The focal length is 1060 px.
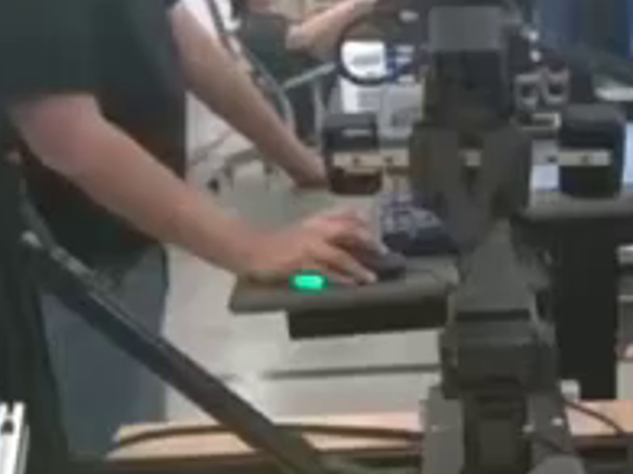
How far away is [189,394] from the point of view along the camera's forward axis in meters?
0.82

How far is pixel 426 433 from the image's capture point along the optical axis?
769 millimetres

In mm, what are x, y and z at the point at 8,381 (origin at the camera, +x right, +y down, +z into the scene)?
(-209, 102, 774)

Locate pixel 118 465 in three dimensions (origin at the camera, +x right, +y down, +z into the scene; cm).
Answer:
(-15.0, 17.8, 84.6)

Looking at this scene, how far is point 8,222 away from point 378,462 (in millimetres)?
327

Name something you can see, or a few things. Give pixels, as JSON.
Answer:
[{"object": "person", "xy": [89, 50]}]

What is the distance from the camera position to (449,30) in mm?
613

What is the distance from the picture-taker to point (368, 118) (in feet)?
2.23

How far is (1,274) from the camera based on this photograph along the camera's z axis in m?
0.75

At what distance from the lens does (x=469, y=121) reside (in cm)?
61.9

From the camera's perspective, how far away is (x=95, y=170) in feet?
3.54

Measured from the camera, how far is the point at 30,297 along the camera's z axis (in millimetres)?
772
